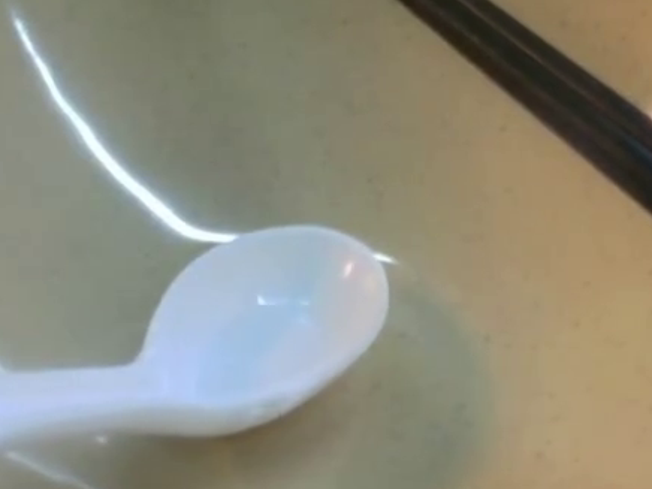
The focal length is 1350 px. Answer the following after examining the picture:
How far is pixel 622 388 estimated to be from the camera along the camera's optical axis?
9.91 inches

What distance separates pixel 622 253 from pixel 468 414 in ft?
0.148

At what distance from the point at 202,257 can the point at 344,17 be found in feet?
0.207

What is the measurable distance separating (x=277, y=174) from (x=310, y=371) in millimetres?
67

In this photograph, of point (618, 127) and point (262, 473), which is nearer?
point (618, 127)

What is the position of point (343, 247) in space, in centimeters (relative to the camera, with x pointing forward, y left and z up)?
(27.8, -0.4, -0.1)

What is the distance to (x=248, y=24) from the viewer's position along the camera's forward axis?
29.9 cm

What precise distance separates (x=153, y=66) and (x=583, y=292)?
0.338ft

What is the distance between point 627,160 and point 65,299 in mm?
132

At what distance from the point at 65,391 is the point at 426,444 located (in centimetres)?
9.7

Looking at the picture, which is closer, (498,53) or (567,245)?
(498,53)

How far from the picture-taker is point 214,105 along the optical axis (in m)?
0.298

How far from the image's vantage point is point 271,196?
0.298 metres

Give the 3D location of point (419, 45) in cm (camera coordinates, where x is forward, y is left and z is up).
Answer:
(29.7, -2.0, 4.3)

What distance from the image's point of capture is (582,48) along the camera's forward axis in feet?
0.955

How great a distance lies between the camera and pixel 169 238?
28.8 centimetres

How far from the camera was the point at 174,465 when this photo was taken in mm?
241

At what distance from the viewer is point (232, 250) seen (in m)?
0.279

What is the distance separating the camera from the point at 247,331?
257mm

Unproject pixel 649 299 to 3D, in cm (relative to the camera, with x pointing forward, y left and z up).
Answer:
(26.0, -6.2, -1.1)
